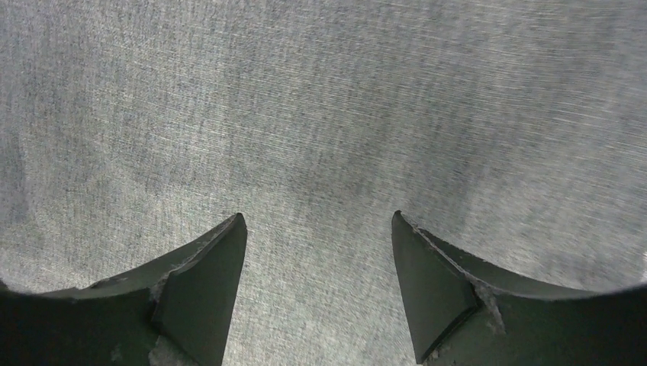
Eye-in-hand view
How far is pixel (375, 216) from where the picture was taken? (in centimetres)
17.9 centimetres, roughly.
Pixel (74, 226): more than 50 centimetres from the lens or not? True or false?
false
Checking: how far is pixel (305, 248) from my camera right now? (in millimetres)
About 191 millimetres from the camera.
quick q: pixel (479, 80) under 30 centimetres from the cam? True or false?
true
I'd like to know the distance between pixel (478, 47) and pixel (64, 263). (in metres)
0.289 metres
